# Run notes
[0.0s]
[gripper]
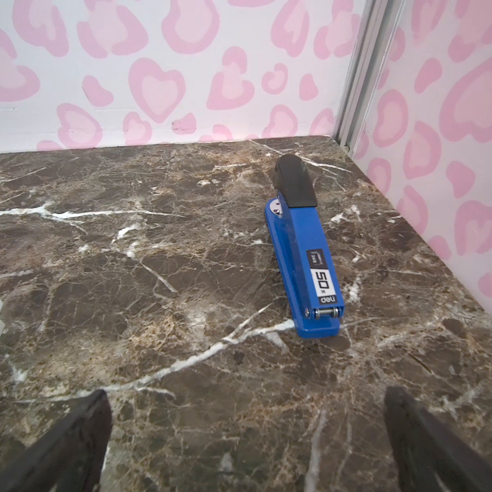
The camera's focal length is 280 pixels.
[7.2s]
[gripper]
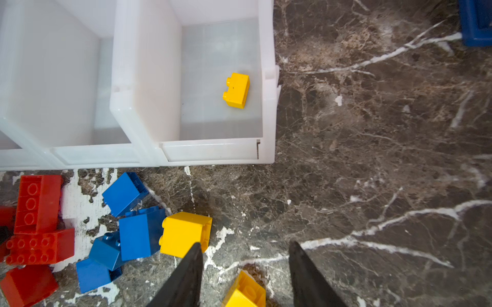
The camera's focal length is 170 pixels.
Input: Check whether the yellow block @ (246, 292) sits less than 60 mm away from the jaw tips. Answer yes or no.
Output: no
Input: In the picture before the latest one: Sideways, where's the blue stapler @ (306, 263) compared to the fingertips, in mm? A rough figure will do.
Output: right 45 mm
